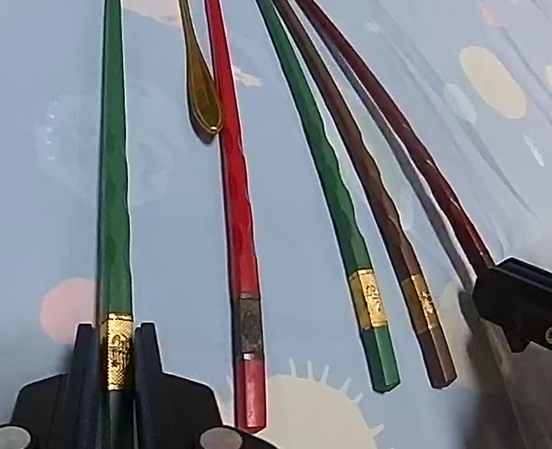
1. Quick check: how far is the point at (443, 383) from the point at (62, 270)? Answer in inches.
5 in
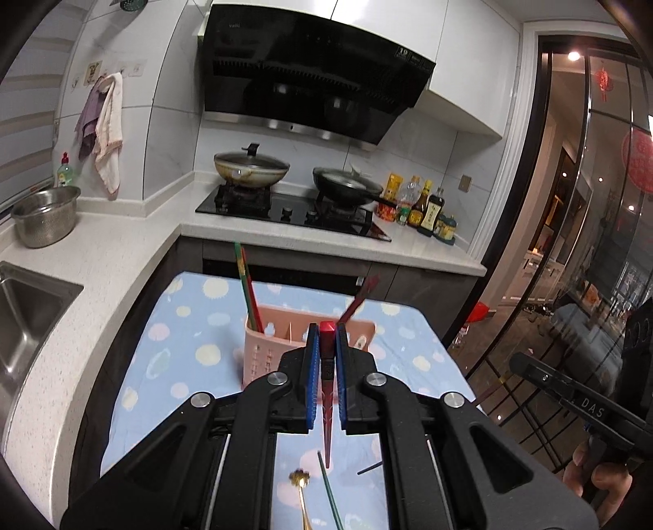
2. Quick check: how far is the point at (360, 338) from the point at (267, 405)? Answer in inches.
13 in
